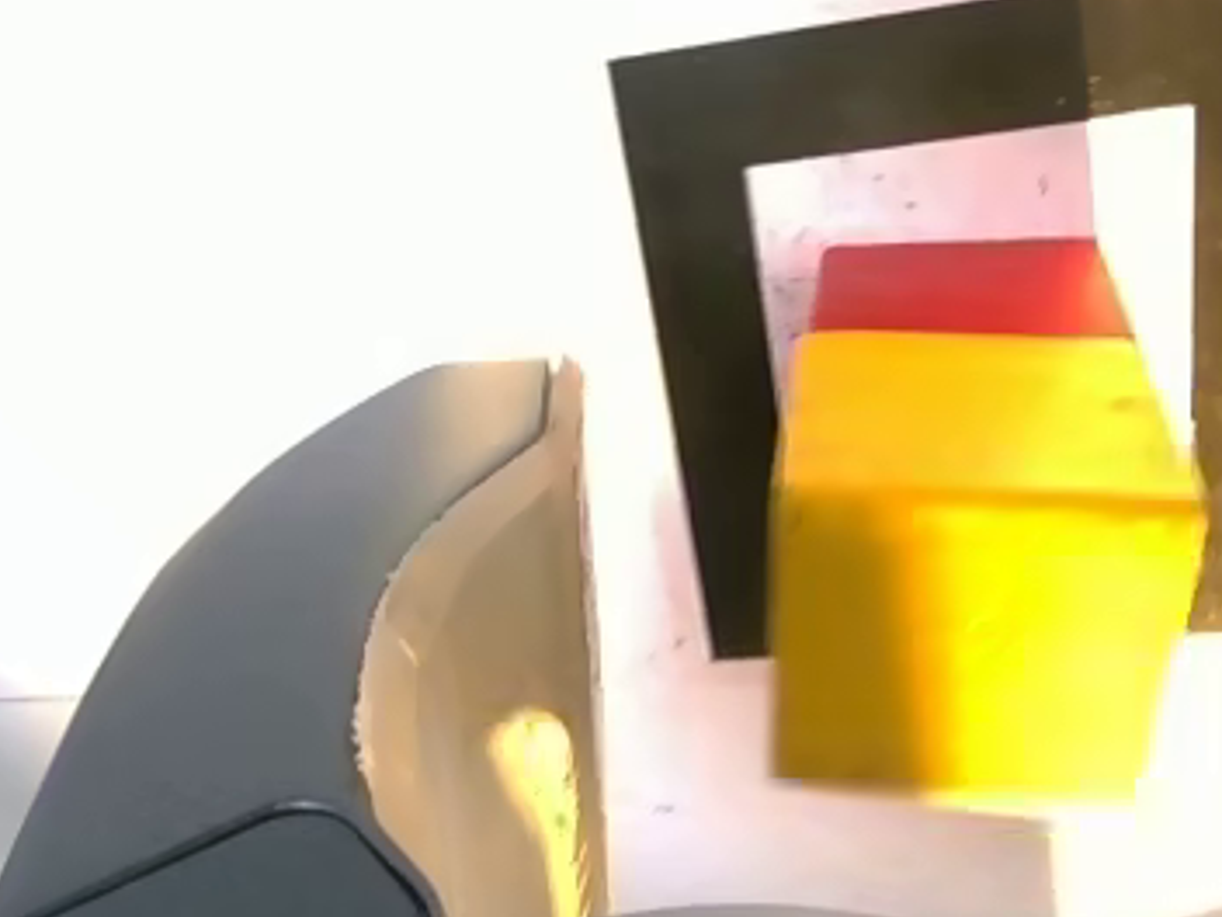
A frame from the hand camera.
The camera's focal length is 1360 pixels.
Grasp planning: width of the yellow cube (centimeters)?
Answer: 4.0
What's the distance from my viewpoint to the yellow cube (centimeters)?
Answer: 13.2
